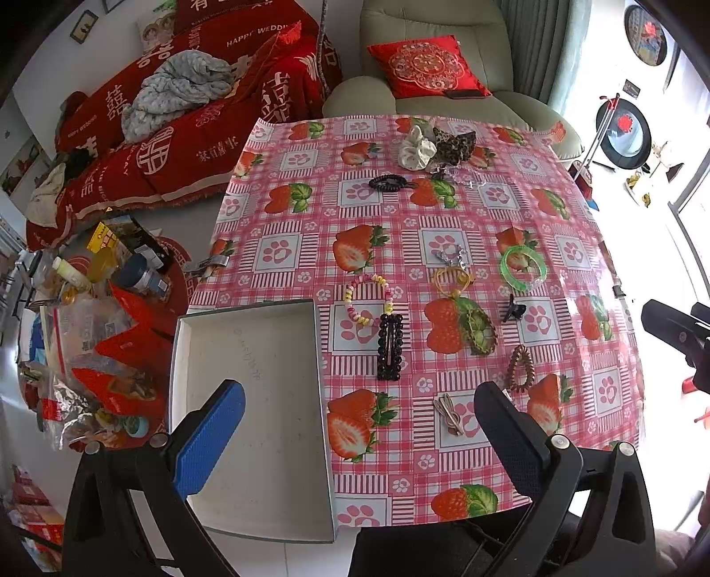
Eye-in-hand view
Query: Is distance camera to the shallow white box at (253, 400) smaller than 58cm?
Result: Yep.
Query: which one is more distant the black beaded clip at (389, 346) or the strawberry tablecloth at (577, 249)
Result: The strawberry tablecloth.
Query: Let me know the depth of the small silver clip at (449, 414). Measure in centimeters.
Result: 28.9cm.
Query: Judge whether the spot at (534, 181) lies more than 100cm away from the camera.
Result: Nope.
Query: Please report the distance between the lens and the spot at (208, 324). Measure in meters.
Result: 0.352m.
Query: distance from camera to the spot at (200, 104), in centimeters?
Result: 94.2cm.
